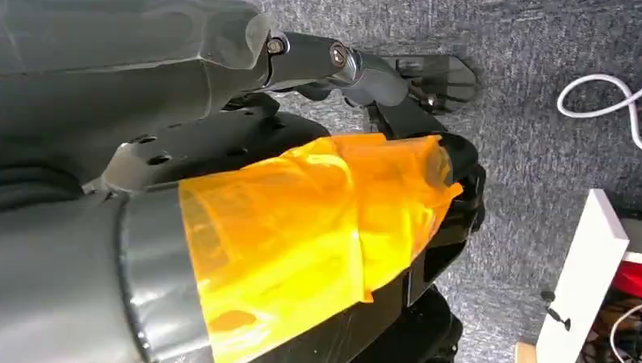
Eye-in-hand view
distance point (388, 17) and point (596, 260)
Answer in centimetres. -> ~47.1 cm
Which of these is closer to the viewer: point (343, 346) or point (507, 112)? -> point (343, 346)
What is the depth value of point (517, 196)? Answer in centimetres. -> ~58.8 cm
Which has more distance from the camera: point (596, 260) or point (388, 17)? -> point (388, 17)
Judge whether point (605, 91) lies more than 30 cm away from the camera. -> yes
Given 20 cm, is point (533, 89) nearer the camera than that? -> no
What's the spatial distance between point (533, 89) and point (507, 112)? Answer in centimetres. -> ~4.6 cm
